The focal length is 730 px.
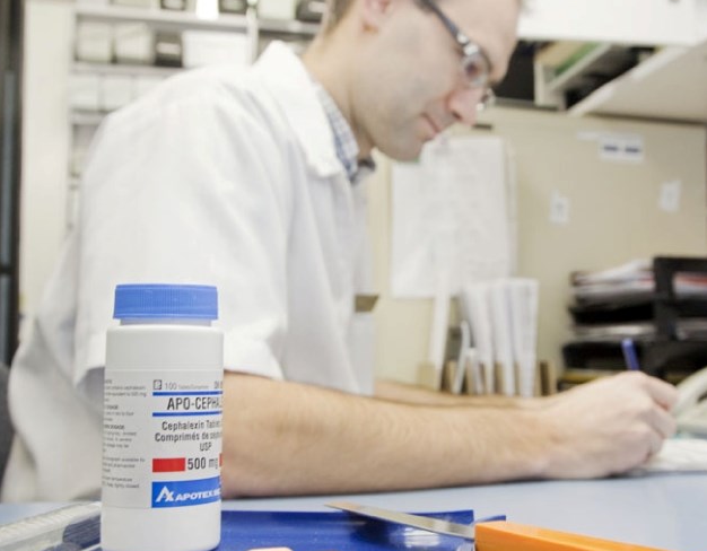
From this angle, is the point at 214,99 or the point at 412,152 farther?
the point at 412,152

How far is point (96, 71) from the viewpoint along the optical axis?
2.85m

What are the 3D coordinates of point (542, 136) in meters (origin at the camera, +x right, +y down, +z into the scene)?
(0.40, -0.29, 1.53)

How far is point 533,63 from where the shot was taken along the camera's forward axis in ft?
5.18

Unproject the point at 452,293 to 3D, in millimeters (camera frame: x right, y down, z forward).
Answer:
(199, 35, 1470)

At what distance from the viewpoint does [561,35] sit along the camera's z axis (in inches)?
49.4

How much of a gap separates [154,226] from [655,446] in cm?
52

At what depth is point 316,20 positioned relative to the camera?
9.54 feet

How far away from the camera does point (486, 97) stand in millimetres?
1172

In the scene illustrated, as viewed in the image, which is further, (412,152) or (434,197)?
(434,197)

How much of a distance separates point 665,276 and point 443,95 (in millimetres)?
543

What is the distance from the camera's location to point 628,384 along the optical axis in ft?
2.47

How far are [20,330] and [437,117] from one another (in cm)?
128

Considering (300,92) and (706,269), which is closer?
(300,92)

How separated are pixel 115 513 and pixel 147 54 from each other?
277cm

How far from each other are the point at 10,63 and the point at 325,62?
0.85m

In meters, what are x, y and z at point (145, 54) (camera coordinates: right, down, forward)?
(-0.79, -0.84, 2.83)

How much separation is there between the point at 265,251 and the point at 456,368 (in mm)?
777

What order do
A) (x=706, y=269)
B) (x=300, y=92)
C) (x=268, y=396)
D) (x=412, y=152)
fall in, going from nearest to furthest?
1. (x=268, y=396)
2. (x=300, y=92)
3. (x=412, y=152)
4. (x=706, y=269)

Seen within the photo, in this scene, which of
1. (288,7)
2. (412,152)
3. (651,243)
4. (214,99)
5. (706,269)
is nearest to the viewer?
(214,99)

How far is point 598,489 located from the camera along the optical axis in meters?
0.64

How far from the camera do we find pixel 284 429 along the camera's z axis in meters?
0.61

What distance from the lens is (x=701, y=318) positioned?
4.22 feet
